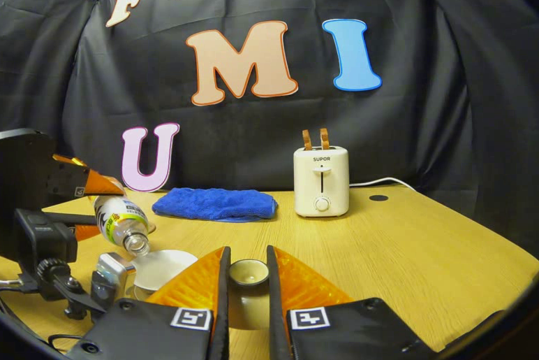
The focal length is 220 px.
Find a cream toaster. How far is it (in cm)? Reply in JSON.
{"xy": [320, 181], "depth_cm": 46.8}
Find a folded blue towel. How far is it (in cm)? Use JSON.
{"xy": [215, 203], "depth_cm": 58.2}
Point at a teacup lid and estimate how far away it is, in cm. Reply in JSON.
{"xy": [248, 275], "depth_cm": 11.7}
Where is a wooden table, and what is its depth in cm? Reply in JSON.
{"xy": [416, 258], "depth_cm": 22.5}
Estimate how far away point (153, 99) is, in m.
0.91
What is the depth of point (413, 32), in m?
0.52
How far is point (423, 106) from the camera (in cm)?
55.9
